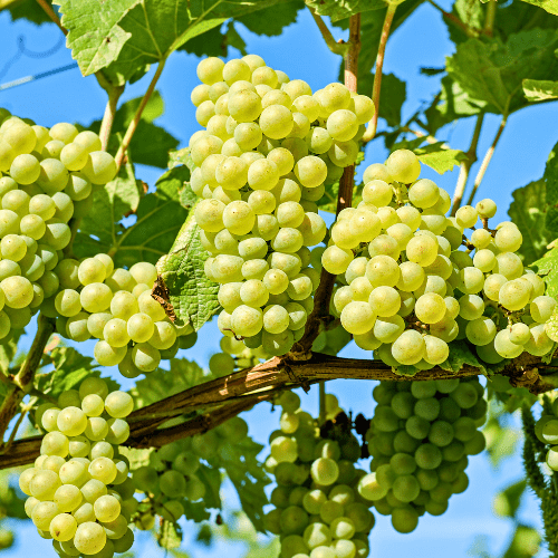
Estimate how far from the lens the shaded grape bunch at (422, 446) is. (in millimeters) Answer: Approximately 588 millimeters
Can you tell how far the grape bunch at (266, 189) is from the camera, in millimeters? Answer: Approximately 502 millimeters
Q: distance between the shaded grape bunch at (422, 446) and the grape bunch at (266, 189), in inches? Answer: Approximately 7.2 inches
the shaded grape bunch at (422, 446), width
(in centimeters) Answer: Approximately 5.9 centimeters
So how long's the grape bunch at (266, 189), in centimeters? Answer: Approximately 13.3 centimeters
